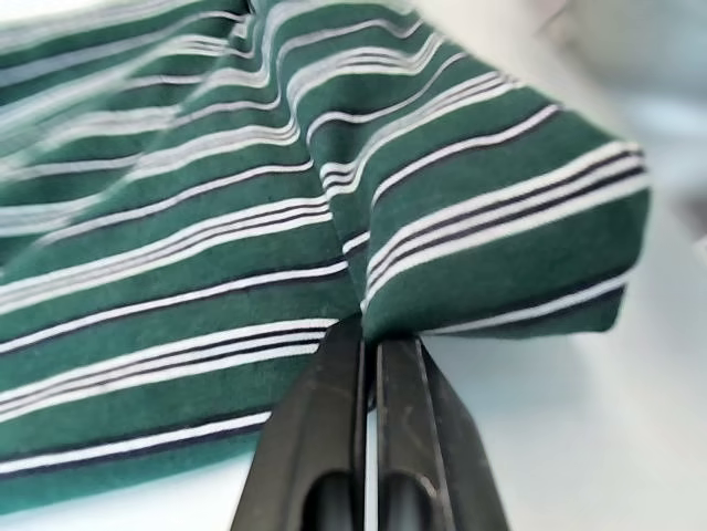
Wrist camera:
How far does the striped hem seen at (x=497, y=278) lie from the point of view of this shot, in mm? 75 millimeters
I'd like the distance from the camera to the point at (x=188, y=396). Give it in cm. 9.8 centimeters
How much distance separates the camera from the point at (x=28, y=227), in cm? 12.8 centimeters
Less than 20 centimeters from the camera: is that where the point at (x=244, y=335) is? Yes
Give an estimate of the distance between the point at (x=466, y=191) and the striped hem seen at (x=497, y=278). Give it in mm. 23 millimeters
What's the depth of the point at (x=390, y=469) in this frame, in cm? 5.3 centimeters
